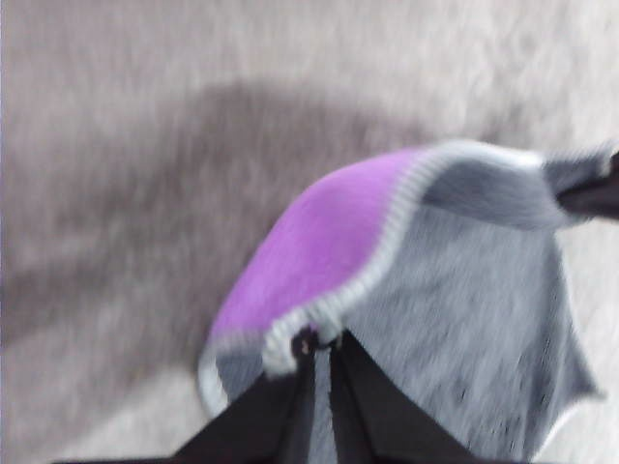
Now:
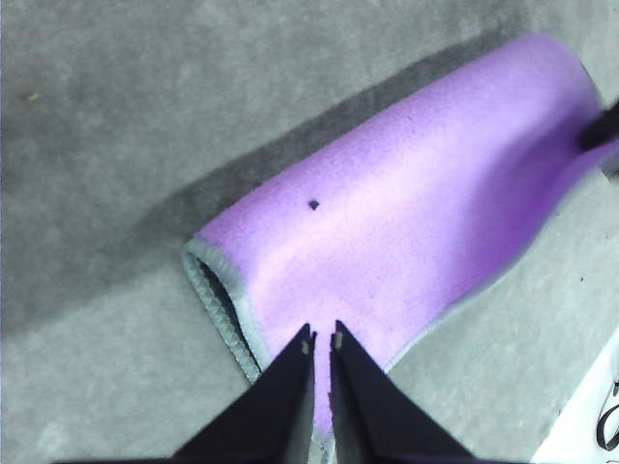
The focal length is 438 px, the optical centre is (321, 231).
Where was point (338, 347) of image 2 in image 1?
on the gripper
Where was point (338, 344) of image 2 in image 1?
on the gripper
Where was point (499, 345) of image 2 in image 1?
out of view
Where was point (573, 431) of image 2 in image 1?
out of view
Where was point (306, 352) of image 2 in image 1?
on the gripper
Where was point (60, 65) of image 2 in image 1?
[163, 339]
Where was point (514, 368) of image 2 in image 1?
out of view
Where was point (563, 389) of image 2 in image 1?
out of view
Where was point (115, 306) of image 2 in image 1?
out of view
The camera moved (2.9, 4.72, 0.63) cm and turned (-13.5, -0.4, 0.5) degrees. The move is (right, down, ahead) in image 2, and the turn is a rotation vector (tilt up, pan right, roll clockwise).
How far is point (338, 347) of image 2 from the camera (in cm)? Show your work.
Match in image 1: it moves with the camera, so can't triangulate
Depth: about 10.8 cm
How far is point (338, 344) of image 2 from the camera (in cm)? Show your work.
Match in image 1: it moves with the camera, so can't triangulate
Depth: about 10.9 cm
